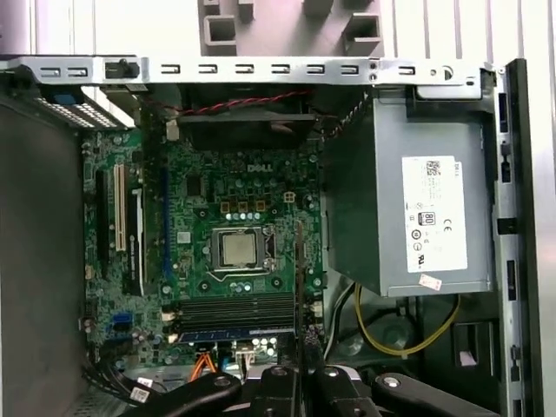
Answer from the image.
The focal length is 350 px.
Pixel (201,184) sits 35.8 cm from the camera.
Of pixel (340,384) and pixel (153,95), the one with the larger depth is pixel (153,95).
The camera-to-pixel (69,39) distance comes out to 36.4 cm.
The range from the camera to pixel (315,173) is 37.1 cm.
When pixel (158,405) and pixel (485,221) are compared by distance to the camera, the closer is pixel (158,405).
